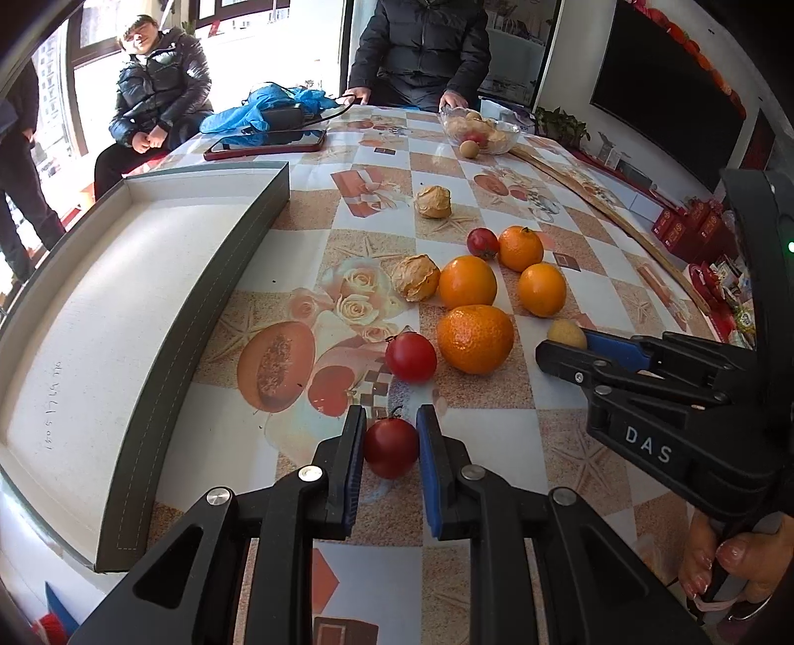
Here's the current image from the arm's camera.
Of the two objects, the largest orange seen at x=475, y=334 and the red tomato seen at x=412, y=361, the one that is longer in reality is the largest orange.
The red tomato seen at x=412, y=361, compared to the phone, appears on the right side in the image.
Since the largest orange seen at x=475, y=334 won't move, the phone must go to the right in the image to meet it.
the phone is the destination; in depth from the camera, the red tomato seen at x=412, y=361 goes farther
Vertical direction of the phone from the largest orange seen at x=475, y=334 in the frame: up
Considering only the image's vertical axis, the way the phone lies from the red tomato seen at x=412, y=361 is up.
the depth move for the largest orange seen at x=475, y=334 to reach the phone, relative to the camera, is farther
